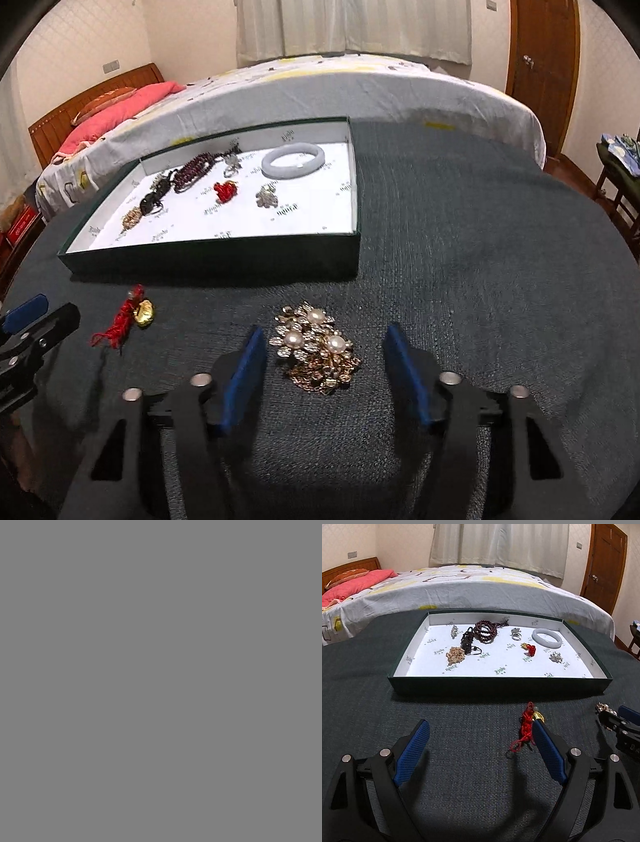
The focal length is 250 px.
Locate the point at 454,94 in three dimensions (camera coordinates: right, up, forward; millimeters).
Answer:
(253, 320, 349)

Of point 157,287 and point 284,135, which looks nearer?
point 157,287

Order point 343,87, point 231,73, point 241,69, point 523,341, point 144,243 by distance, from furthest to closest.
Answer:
1. point 241,69
2. point 231,73
3. point 343,87
4. point 144,243
5. point 523,341

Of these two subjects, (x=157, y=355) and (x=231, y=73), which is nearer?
(x=157, y=355)

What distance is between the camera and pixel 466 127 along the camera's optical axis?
1.257 ft

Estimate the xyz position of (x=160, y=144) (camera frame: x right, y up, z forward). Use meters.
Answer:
(-0.402, 0.295, 0.494)

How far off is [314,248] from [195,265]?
3.25 inches

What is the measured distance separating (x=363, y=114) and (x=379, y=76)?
86 mm

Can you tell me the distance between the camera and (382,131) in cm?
34.8

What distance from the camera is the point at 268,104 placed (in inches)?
16.82

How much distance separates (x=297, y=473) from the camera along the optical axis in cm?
8.1

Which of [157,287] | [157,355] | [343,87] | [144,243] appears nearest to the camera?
[157,355]

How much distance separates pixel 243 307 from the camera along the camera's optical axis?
14.4cm

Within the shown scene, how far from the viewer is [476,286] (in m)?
0.134

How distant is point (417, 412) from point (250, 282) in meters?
0.123

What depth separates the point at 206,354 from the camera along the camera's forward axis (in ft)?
0.410

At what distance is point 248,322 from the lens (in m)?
0.137

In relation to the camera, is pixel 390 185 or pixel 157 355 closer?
pixel 157 355

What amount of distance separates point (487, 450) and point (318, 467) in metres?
0.080

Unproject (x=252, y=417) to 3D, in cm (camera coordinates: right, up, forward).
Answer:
(-3.3, -7.5, 10.1)

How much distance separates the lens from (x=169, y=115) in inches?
18.15

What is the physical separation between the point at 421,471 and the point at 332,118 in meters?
0.321

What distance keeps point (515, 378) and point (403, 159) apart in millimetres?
224
